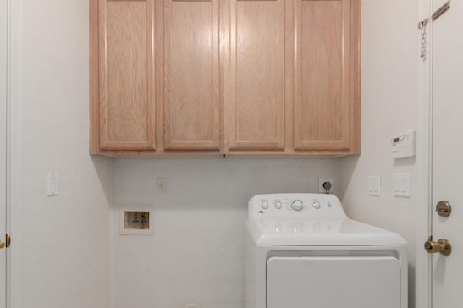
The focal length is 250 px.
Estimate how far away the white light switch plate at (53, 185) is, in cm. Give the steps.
Opposite edges: (52, 172), (52, 196)
Actual size ≈ 11.6 cm
Size in the image = 196 - 172 = 24 px
Depth = focal length × actual size / size in the image = 250 × 11.6 / 24 = 120.8 cm
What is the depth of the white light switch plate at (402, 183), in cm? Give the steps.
Opposite edges: (401, 172), (401, 197)
Actual size ≈ 11.5 cm
Size in the image = 197 - 172 = 25 px
Depth = focal length × actual size / size in the image = 250 × 11.5 / 25 = 115.0 cm
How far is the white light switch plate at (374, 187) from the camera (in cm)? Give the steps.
Opposite edges: (373, 175), (373, 196)
Actual size ≈ 11.5 cm
Size in the image = 196 - 175 = 21 px
Depth = focal length × actual size / size in the image = 250 × 11.5 / 21 = 136.9 cm
